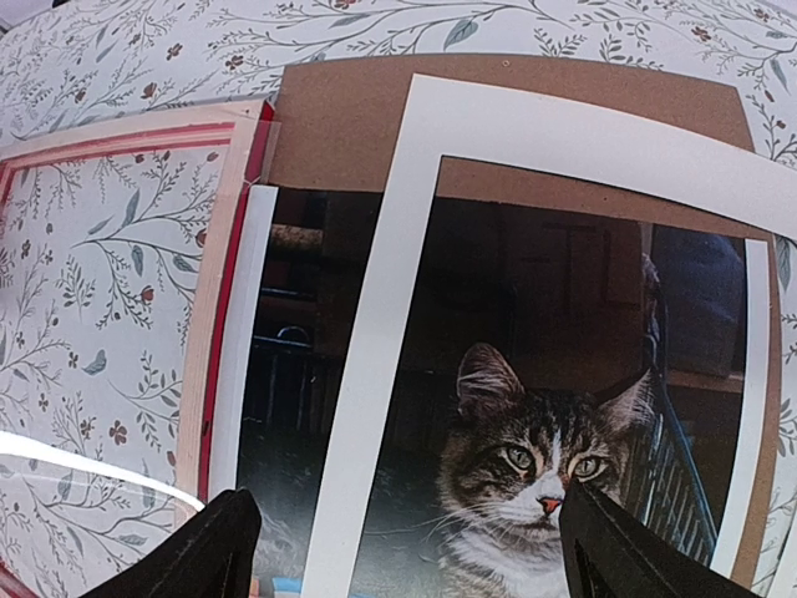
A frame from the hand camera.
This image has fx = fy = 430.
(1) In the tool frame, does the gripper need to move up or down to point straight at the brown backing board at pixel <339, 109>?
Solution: Up.
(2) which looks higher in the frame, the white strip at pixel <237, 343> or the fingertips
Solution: The white strip at pixel <237, 343>.
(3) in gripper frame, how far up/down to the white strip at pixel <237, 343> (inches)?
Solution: 1.0 inches down.
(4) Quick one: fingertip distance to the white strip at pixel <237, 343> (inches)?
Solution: Around 6.0 inches.
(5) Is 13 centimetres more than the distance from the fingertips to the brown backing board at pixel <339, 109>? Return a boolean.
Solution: False
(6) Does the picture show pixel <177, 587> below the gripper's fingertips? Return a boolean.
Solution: True.
